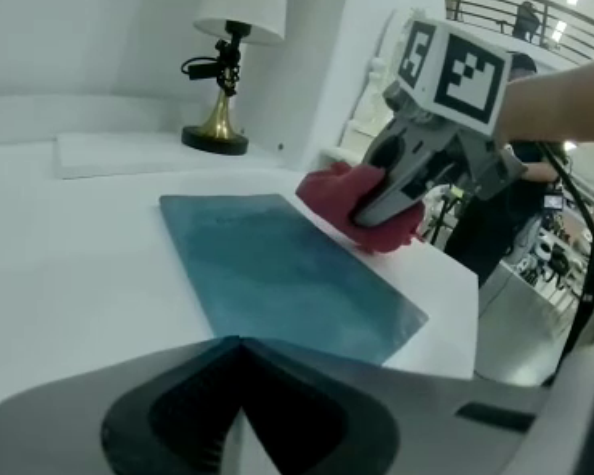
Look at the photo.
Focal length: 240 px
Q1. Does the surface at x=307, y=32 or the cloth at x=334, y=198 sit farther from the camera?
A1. the surface at x=307, y=32

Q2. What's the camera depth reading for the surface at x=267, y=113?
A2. 49.3 centimeters

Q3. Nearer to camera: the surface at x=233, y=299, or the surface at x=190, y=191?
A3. the surface at x=233, y=299

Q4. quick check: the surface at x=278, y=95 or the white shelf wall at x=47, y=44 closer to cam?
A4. the white shelf wall at x=47, y=44

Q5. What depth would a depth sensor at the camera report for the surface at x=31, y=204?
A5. 13.7 centimeters

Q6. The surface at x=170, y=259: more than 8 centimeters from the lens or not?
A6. yes

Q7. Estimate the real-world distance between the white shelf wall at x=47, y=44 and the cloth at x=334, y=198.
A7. 51.3 centimeters

